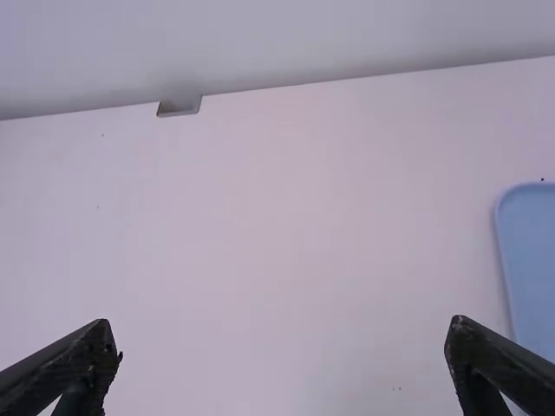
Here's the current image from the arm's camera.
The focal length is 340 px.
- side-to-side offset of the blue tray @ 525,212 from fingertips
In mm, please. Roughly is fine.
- 224 millimetres right
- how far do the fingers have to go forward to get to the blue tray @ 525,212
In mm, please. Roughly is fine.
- 208 millimetres
